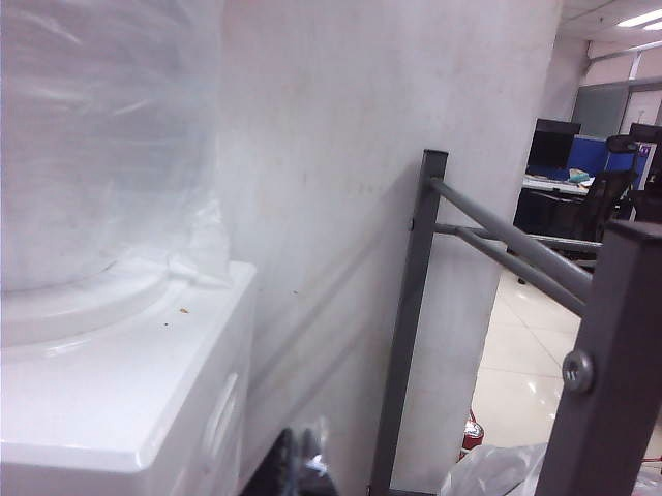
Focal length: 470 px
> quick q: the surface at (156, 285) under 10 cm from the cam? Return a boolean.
false
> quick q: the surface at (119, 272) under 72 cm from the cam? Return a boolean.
true
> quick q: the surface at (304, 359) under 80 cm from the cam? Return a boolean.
true
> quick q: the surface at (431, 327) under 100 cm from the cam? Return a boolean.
true
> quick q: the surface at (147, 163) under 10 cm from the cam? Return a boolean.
false
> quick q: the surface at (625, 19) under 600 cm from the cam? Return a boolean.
true
